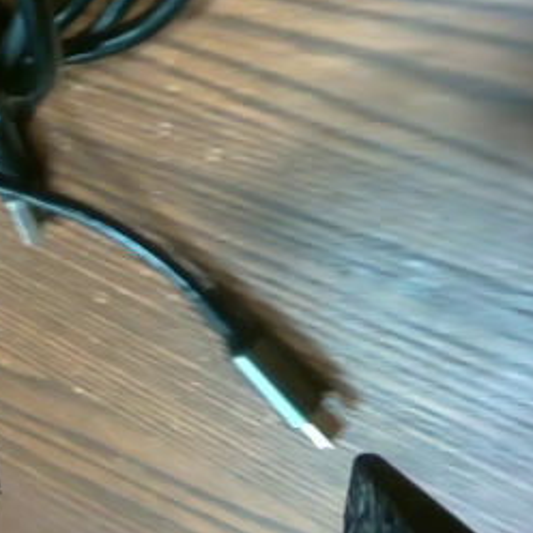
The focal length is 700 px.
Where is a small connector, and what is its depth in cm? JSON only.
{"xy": [291, 385], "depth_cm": 16.0}
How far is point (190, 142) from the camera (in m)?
0.15
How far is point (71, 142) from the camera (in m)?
0.17
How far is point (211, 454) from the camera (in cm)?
19.4
